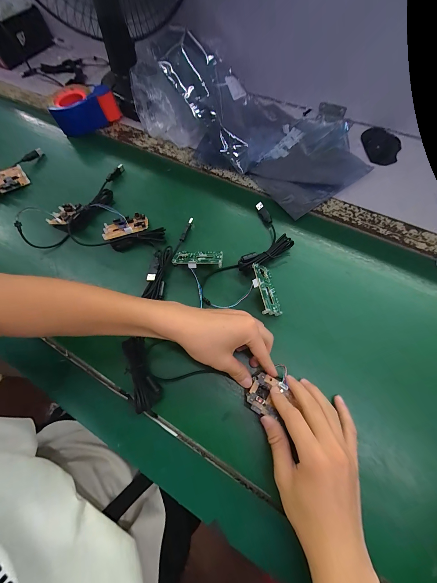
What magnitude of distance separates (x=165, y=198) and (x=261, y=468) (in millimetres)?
489

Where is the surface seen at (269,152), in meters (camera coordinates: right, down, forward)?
(0.111, -0.302, 0.506)

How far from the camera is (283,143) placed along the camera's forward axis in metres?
0.52

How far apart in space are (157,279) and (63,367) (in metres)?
0.18

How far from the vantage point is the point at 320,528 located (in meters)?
0.23

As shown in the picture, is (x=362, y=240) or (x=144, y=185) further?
(x=144, y=185)

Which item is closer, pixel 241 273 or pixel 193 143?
pixel 241 273

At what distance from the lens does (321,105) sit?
0.55 meters

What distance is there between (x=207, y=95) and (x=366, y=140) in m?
0.35

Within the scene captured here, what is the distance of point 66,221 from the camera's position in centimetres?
43.0

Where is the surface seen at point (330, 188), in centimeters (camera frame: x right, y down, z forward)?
(21.5, -19.7, 45.0)

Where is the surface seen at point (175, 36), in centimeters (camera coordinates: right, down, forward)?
(-8.2, -48.8, 43.8)

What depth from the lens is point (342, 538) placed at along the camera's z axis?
0.22 metres

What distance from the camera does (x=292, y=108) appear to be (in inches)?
22.25

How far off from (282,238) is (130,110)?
0.51 m

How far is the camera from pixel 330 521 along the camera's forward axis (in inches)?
8.83

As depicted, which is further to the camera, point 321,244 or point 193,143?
point 193,143

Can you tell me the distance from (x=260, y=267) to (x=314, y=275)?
95mm

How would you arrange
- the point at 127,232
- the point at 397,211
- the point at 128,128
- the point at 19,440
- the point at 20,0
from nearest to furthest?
1. the point at 19,440
2. the point at 127,232
3. the point at 397,211
4. the point at 128,128
5. the point at 20,0

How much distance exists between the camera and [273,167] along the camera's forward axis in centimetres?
49.2

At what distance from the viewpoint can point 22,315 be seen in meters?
0.27

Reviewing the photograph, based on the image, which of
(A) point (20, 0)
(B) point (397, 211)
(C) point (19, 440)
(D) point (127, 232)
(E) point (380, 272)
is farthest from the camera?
(A) point (20, 0)

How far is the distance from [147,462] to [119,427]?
55 millimetres
